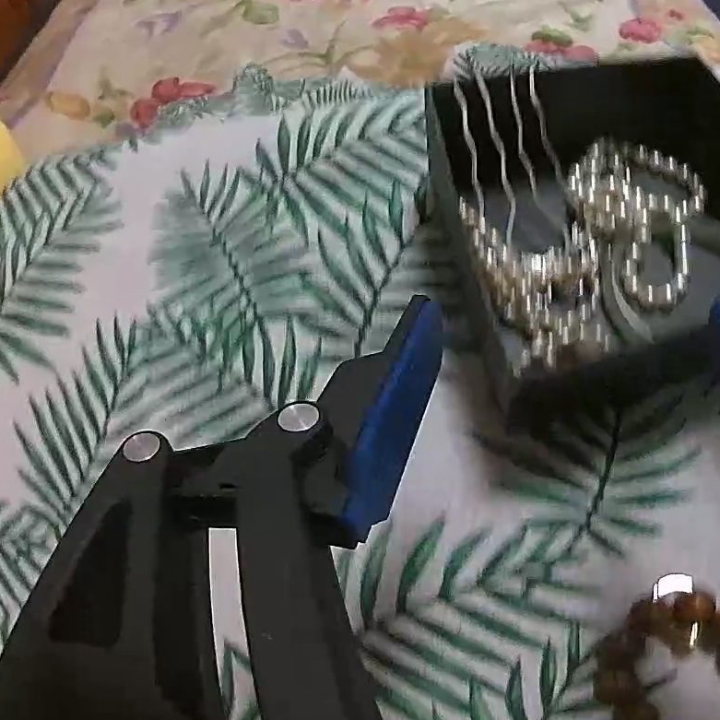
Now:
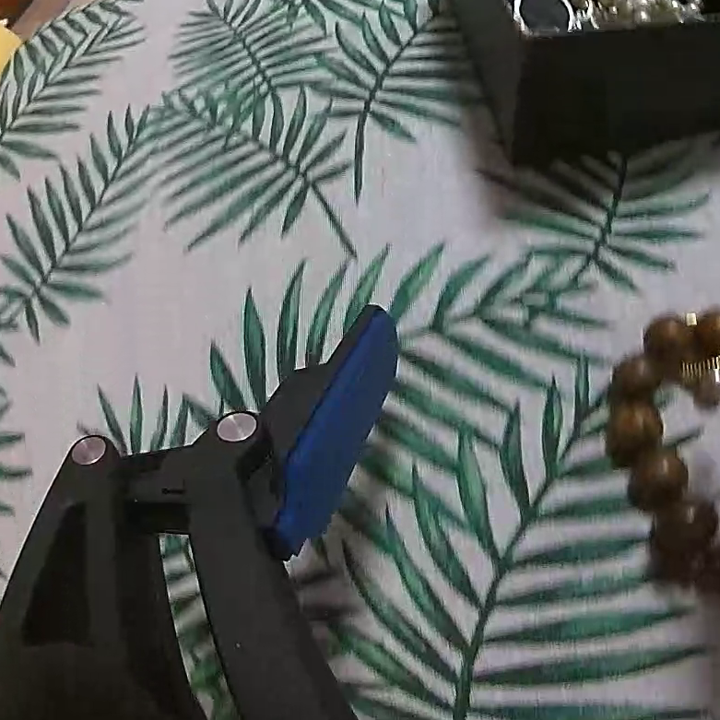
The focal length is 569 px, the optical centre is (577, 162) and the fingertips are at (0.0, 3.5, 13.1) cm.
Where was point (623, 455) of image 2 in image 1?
[608, 700]
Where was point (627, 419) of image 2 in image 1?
[611, 683]
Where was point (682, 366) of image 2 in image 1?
[662, 628]
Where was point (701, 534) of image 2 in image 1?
out of view
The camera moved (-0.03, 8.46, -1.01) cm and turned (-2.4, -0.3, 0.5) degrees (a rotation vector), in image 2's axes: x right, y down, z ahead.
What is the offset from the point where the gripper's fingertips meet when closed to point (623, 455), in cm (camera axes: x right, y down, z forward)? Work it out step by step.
Same point in image 1: (608, 700)
Lens distortion: too large to triangulate
Depth ≈ 13.2 cm
Right of the camera ≈ 1.2 cm
Down from the camera ≈ 7.5 cm
From the fingertips = (right, down, depth) − fingertips = (1.2, 7.5, 13.2) − (0.0, 3.5, 13.1) = (1.2, 4.0, 0.1) cm
Between the fingers? no
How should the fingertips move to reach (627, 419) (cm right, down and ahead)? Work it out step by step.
Same point in image 1: (611, 683)
Lens distortion: too large to triangulate
Depth ≈ 13.2 cm
Right of the camera ≈ 1.2 cm
Down from the camera ≈ 6.4 cm
From the fingertips = (right, down, depth) − fingertips = (1.2, 6.4, 13.2) − (0.0, 3.5, 13.1) = (1.2, 2.9, 0.1) cm
Between the fingers? no
